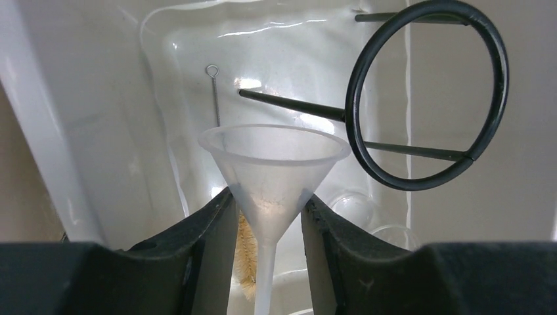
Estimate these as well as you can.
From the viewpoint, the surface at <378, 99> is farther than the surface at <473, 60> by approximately 8.5cm.
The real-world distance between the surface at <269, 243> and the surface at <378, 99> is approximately 17.1cm.
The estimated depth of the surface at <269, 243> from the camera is 13.0cm.
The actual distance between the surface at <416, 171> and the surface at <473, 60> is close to 9.6cm.
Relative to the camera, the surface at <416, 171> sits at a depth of 22.8cm.
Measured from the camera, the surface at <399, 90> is 22.0cm away.
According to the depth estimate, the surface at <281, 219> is 12.4cm from the camera.
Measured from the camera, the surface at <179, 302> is 6.2cm away.
